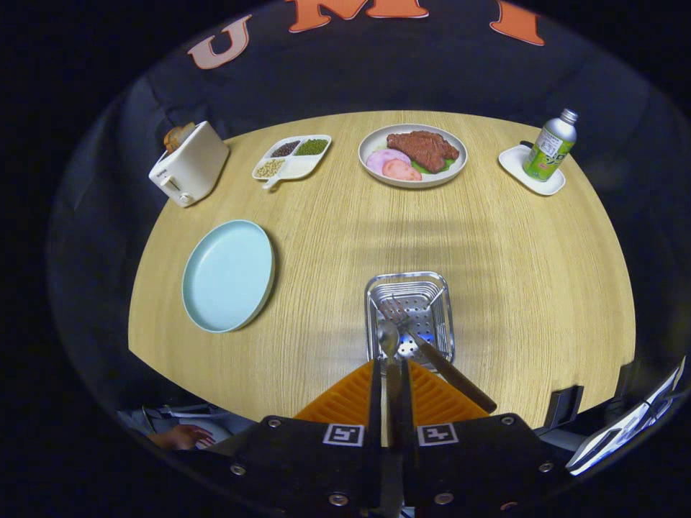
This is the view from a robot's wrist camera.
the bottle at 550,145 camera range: 232 millimetres
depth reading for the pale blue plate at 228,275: 372 millimetres
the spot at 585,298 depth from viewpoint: 219 millimetres
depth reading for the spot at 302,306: 328 millimetres
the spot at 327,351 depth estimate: 292 millimetres
